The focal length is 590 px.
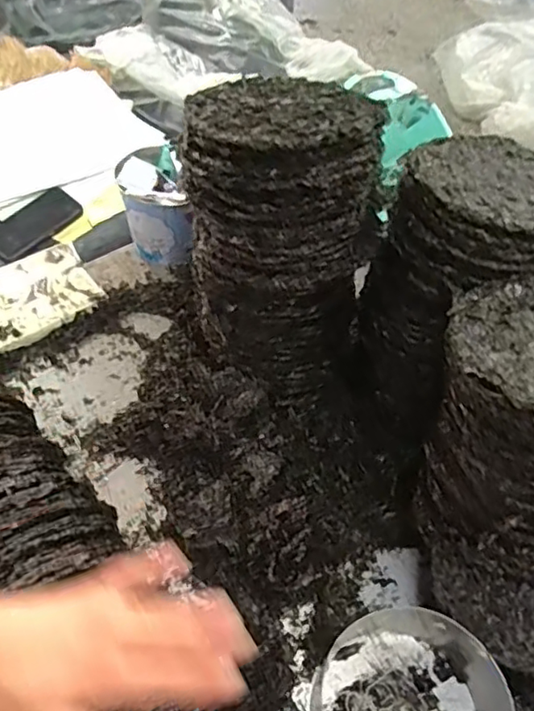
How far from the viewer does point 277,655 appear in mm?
630

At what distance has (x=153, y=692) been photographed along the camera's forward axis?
0.338 m

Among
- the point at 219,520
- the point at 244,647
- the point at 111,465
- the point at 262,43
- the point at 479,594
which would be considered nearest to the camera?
the point at 244,647

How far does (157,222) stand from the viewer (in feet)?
3.167

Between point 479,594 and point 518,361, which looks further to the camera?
point 479,594

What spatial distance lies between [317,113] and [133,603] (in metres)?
0.479

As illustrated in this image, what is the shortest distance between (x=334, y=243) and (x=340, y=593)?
1.326ft

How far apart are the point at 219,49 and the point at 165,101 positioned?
0.647 feet

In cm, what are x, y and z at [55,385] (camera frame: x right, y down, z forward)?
(-31.4, 4.6, 86.1)

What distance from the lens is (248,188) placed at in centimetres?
57.2

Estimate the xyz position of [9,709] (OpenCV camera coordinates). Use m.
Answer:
(-0.151, 0.207, 0.321)

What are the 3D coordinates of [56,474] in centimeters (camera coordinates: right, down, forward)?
(-21.3, 12.1, 57.8)

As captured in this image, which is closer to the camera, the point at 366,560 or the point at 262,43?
the point at 366,560

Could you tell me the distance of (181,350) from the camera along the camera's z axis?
0.880 metres

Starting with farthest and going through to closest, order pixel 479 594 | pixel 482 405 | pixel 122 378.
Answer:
pixel 122 378, pixel 479 594, pixel 482 405

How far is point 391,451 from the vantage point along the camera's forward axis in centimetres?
79.3

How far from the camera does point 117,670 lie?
0.342 metres

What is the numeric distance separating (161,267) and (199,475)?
1.376ft

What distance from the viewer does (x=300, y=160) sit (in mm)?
569

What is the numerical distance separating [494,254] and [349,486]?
1.116 feet

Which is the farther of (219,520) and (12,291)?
(12,291)

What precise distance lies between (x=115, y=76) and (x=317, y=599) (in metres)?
1.138

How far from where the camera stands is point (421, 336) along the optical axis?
70.6cm
